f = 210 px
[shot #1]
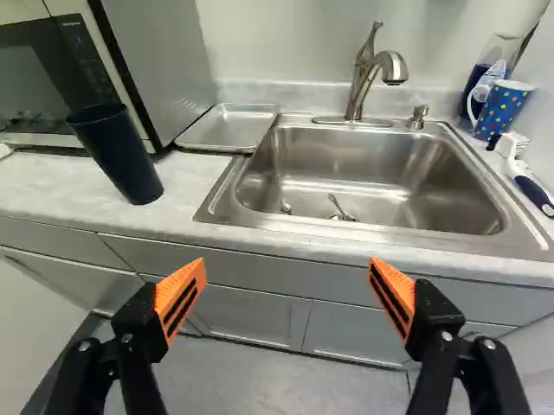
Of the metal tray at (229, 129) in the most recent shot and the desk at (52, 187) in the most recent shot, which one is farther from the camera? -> The metal tray
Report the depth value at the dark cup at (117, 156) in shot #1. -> 336 mm
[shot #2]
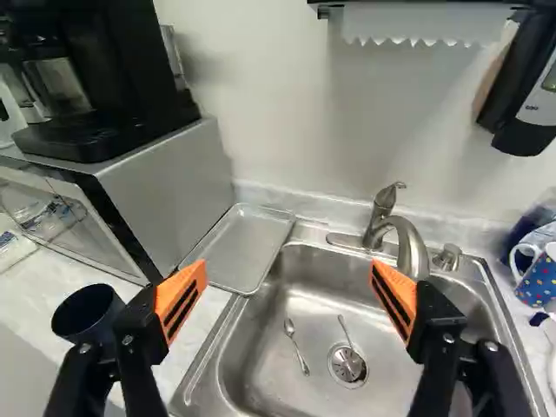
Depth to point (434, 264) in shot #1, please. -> 326 mm
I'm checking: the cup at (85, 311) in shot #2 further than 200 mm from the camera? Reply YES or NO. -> YES
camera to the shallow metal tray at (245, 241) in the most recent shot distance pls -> 647 mm
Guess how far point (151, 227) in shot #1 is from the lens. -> 383 mm
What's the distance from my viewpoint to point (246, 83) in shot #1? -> 721 mm
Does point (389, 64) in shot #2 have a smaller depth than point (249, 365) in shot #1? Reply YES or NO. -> YES
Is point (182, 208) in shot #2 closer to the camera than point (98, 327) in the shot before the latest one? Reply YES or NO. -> YES
